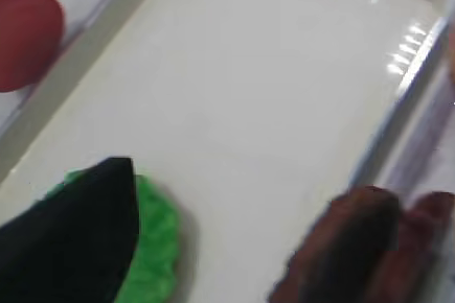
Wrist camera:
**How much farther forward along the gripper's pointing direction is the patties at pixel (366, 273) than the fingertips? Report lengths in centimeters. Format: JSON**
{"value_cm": 7}

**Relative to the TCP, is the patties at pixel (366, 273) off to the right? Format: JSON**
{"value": true}

